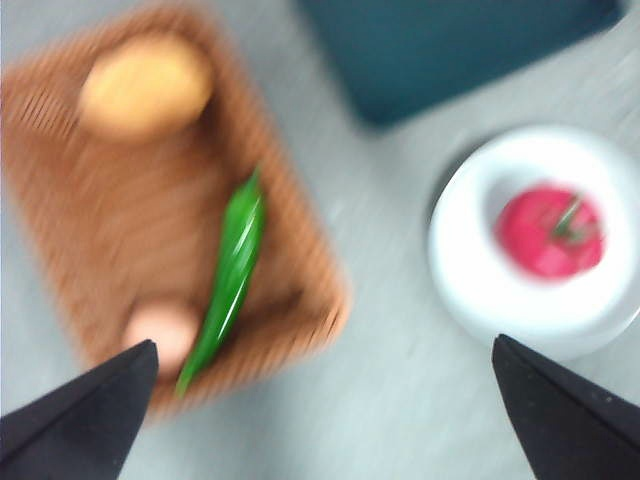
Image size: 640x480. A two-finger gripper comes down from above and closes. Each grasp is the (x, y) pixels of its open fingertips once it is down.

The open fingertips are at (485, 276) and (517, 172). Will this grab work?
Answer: No

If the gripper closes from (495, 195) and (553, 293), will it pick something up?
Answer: Yes

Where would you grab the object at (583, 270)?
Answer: [[529, 179], [552, 290]]

